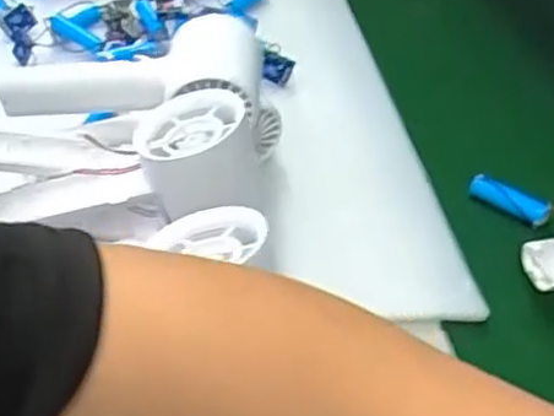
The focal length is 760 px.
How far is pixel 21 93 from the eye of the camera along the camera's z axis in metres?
0.445

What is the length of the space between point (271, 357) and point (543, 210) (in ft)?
1.133

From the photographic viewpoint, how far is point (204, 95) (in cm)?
39.8

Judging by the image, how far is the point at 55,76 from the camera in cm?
43.4

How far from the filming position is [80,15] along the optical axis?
2.171 feet

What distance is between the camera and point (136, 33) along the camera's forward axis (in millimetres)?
638

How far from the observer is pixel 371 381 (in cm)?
22.4

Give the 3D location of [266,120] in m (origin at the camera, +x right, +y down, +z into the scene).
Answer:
(-0.009, -0.056, 0.510)

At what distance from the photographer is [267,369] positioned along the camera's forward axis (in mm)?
219

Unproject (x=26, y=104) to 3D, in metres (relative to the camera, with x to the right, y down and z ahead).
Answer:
(-0.154, -0.063, 0.456)

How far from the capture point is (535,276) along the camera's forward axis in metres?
0.460

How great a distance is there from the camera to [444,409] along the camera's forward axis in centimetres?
22.6

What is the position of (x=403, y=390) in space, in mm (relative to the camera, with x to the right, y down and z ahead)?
(36, 53, 225)

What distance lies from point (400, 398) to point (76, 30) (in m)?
0.516
